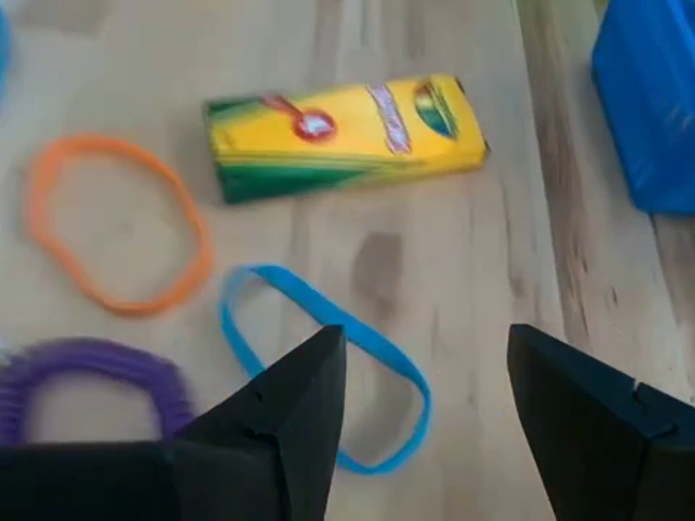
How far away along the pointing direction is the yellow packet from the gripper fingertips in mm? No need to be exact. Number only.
76
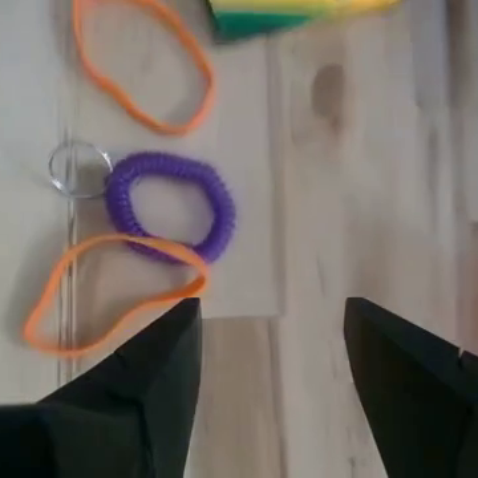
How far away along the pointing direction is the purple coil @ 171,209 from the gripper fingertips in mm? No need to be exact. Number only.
77
